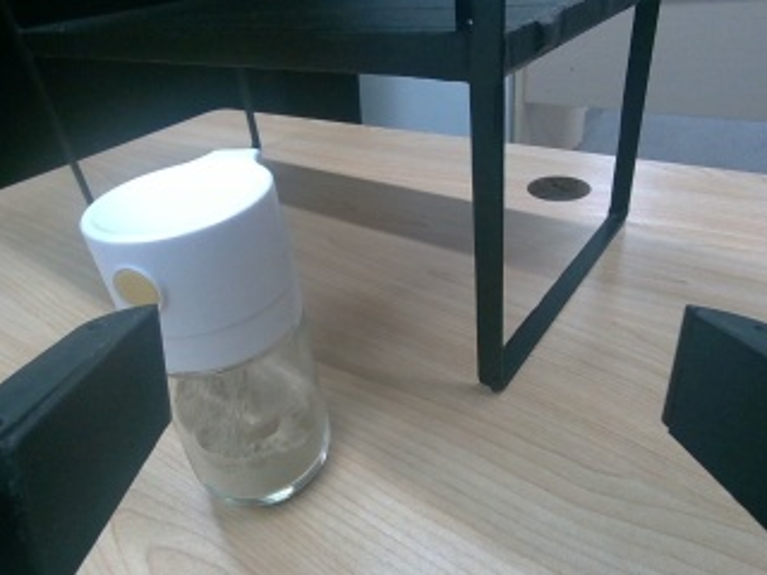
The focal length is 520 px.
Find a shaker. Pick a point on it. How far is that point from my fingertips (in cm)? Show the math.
Where the fingertips would meet: pixel (409, 317), depth ≈ 11.2 cm
Shaker: pixel (221, 334), depth ≈ 17.7 cm
Forward = object depth − fingertip depth = 17.7 − 11.2 = 6.5 cm
Right of the fingertips ≈ -5.9 cm
Down from the fingertips ≈ 0.9 cm
Total distance = √(forward² + right² + down²) = √(6.5² + (-5.9)² + 0.9²) = 8.8 cm
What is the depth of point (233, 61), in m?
0.28
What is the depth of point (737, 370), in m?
0.07
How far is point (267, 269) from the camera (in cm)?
17.7
